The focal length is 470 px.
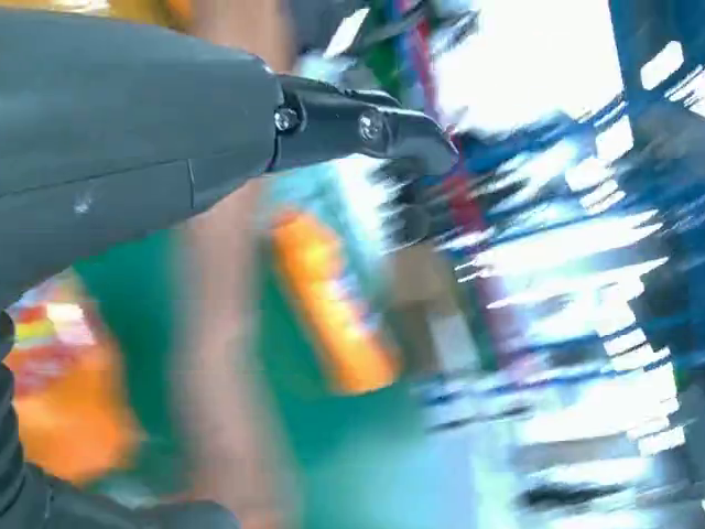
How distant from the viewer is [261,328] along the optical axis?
0.491 metres

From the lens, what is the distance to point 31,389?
0.254 meters

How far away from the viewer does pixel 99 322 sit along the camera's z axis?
313mm

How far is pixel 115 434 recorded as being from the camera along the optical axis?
297mm

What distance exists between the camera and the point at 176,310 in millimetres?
383

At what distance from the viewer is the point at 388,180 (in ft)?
3.070
